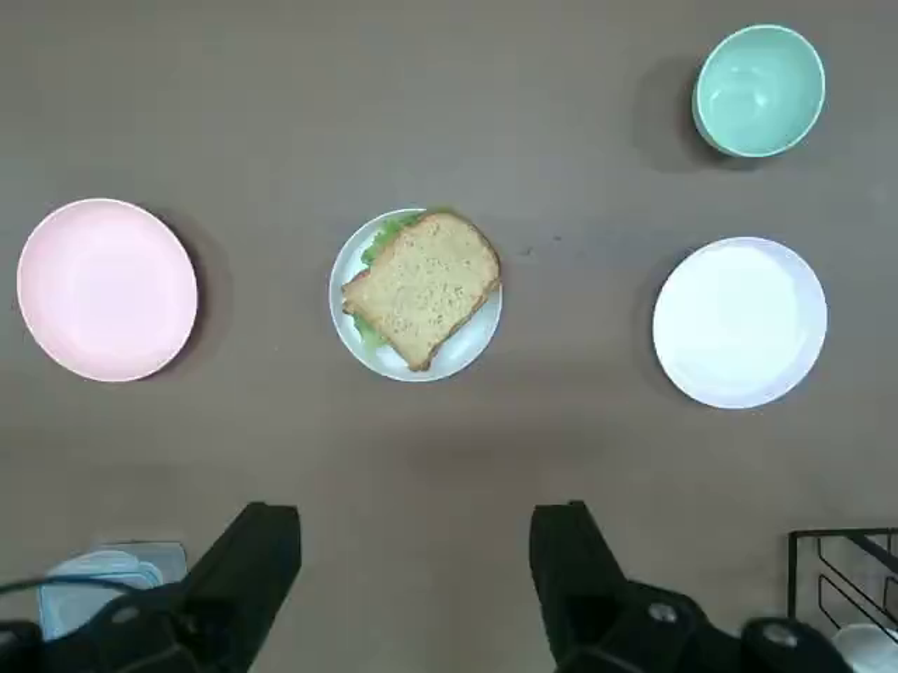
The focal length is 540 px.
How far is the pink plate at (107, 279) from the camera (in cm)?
59.1
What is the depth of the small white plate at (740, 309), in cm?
56.2
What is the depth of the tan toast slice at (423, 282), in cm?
52.9
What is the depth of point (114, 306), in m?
0.609
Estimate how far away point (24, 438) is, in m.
0.639
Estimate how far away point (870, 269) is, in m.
0.580
